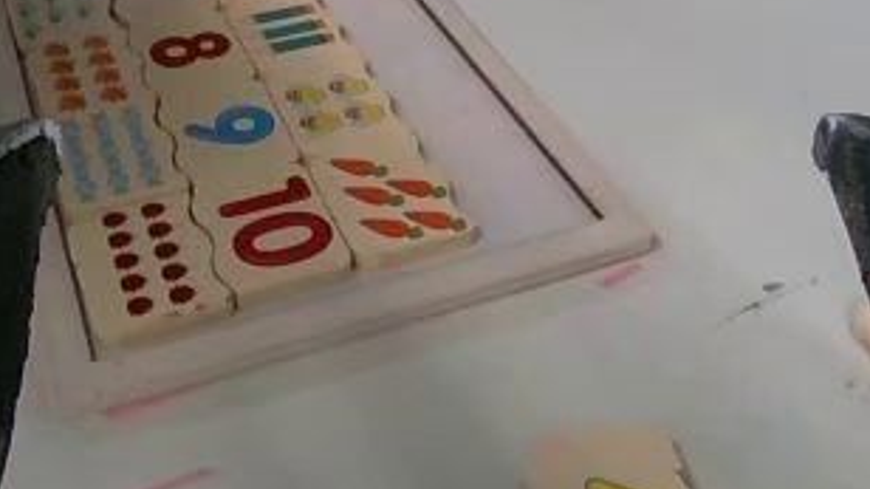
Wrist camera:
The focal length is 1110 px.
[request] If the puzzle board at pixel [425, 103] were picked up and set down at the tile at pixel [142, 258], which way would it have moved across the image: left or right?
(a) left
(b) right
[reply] (a) left
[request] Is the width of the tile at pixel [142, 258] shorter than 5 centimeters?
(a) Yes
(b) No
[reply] (a) Yes
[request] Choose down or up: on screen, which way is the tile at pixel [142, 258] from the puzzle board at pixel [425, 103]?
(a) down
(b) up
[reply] (a) down
